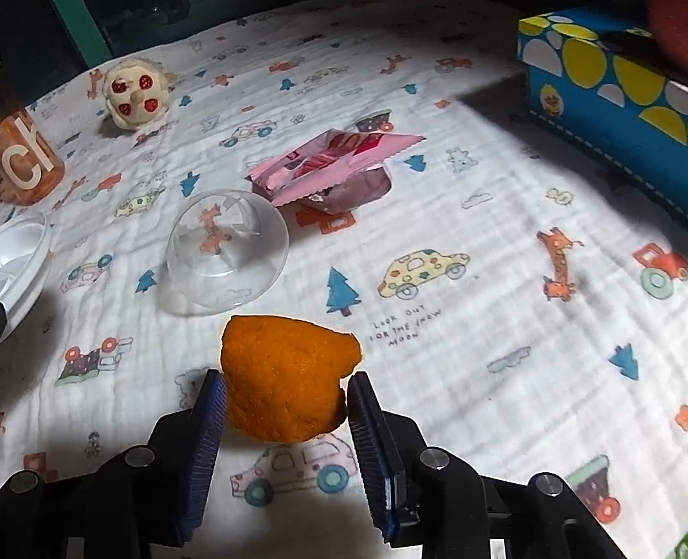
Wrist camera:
Question: For this image, determine the depth of the surface at x=99, y=434. I need it in m. Return JSON.
Answer: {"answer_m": 0.174}

Question: The surface at x=346, y=36 is how far from the surface at x=219, y=223 (m)? Return JSON.
Answer: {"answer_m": 0.356}

Question: What's the depth of the surface at x=346, y=36 in this frame (m)? Return JSON.
Answer: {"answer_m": 0.456}

Question: Between the surface at x=99, y=434 and the surface at x=130, y=471, what's the distance (m)? Return JSON.
Answer: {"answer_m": 0.149}

